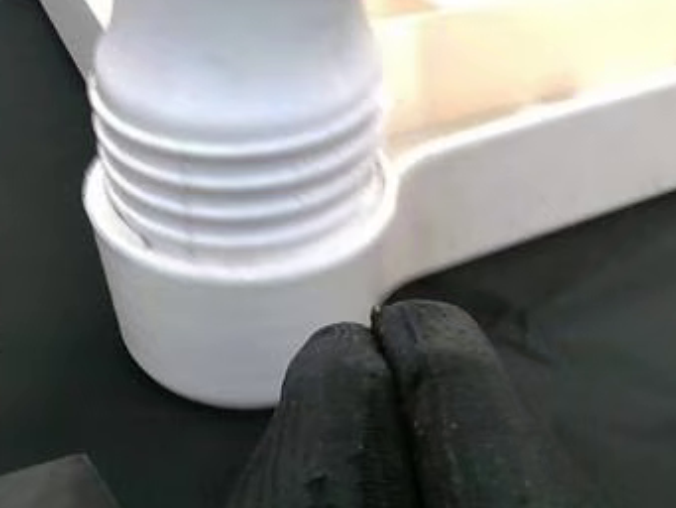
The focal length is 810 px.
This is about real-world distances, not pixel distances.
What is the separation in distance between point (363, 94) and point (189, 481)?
2.81 inches

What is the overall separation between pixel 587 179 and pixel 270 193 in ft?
0.308

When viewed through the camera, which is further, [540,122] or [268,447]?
[540,122]

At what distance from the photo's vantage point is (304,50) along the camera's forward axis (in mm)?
110

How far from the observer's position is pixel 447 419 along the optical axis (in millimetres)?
71

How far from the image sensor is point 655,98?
0.180 meters

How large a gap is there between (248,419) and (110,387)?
0.092 ft

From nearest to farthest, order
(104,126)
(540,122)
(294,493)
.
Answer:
1. (294,493)
2. (104,126)
3. (540,122)

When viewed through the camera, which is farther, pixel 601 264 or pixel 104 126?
pixel 601 264

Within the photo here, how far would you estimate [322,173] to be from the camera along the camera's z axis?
0.386ft

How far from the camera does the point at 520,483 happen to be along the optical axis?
2.49 inches

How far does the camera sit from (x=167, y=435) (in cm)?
14.5

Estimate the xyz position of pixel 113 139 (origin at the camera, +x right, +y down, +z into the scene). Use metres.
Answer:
(-0.034, -0.017, 0.121)

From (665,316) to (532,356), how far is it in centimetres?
3.6

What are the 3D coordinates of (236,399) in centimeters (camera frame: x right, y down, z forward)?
(-1.8, 2.6, 14.2)

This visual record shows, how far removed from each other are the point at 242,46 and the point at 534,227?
0.325ft

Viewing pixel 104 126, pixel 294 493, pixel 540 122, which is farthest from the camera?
pixel 540 122

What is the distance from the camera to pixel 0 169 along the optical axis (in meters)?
0.205

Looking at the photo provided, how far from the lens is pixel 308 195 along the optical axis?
0.395 feet

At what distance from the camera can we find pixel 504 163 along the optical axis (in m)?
0.167

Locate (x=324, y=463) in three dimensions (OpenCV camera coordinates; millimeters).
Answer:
(-1, 17, 65)

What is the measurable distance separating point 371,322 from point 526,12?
114 millimetres

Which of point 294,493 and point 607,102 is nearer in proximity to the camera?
point 294,493
